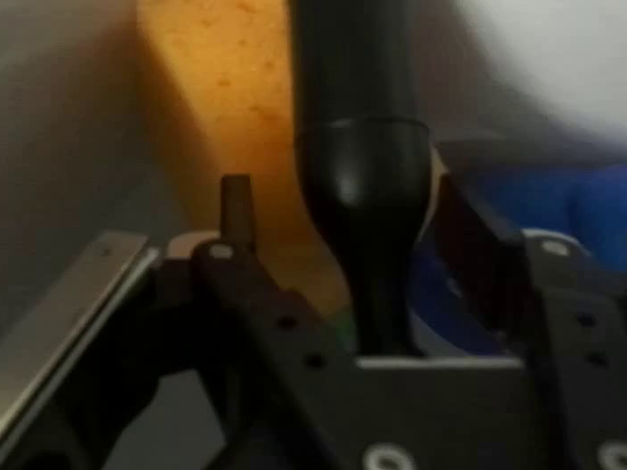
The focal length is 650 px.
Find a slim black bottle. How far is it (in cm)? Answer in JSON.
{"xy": [357, 42], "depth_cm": 16.0}
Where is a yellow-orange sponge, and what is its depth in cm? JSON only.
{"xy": [223, 60], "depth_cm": 18.3}
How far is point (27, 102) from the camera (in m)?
0.18
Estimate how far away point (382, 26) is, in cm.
16.2
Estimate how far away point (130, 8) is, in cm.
19.5
